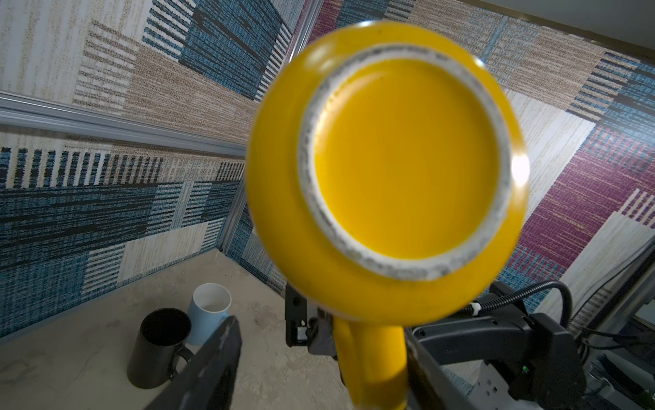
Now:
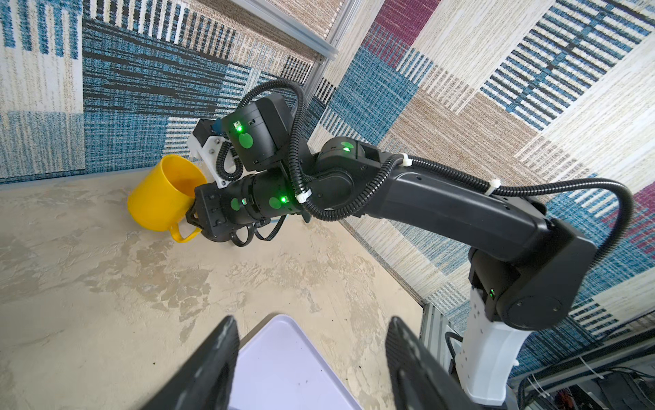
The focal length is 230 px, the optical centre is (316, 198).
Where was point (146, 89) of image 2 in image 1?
[60, 233]
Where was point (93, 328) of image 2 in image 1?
out of view
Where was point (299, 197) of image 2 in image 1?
moved
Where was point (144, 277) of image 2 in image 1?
out of view
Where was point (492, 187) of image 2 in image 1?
moved
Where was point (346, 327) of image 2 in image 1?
out of view
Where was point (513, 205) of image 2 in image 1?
moved
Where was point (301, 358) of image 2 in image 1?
out of view
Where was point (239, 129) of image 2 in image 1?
moved
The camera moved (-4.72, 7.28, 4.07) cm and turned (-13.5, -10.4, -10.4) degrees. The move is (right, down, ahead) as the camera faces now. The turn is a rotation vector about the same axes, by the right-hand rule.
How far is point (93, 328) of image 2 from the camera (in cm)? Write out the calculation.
Same point in image 1: out of view, so can't triangulate
Estimated depth ≈ 29.2 cm
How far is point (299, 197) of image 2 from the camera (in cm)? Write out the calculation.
Same point in image 1: it moved, so can't triangulate
Estimated depth ≈ 23.9 cm
